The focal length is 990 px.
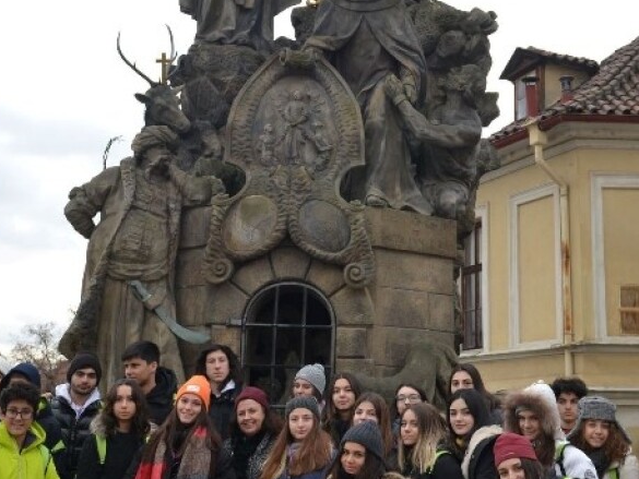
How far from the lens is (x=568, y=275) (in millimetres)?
17873

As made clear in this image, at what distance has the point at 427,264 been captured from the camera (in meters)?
8.47

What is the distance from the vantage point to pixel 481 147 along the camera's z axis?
9264mm

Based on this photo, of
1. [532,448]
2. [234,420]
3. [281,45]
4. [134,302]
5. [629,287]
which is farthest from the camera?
[629,287]

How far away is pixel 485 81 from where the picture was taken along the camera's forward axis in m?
9.31

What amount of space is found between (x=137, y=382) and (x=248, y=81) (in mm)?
3619

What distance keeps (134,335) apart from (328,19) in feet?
11.2

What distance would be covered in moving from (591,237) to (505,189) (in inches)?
96.1

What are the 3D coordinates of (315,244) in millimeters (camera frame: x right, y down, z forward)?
(-31, 44, 8114)

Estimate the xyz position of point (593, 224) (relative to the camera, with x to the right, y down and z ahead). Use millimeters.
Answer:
(5038, -283, 17906)

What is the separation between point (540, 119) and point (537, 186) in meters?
1.54

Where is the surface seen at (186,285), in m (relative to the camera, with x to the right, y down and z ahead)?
(-1.09, 0.38, 8.26)

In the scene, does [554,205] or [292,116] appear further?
[554,205]

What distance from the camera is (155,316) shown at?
26.2 feet

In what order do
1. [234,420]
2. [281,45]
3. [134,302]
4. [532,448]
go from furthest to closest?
[281,45] > [134,302] > [234,420] > [532,448]

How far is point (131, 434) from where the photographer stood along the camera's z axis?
5330mm

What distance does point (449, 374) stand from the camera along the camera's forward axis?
816cm

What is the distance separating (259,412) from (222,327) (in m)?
3.07

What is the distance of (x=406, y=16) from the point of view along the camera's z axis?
30.2 ft

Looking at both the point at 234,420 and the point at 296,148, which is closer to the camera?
the point at 234,420

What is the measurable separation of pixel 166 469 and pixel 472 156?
16.3ft

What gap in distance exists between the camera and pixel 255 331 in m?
8.22

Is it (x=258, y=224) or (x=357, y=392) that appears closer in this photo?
(x=357, y=392)
